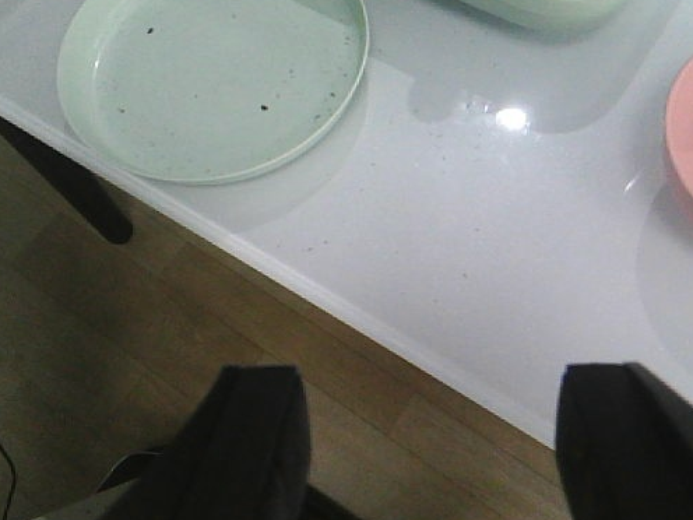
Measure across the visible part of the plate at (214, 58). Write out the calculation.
Real size ~ 18.4 cm
Edge pixels: (59, 55), (366, 55)
Size in the image = 366 - 59 = 307 px
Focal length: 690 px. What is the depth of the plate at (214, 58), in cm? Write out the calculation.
Depth = focal length * real size / size in the image = 690 * 18.4 / 307 = 41.4 cm
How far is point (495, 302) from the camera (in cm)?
35.2
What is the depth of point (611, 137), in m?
0.389
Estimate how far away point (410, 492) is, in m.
1.039
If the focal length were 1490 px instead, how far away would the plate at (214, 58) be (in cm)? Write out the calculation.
Depth = focal length * real size / size in the image = 1490 * 18.4 / 307 = 89.3 cm
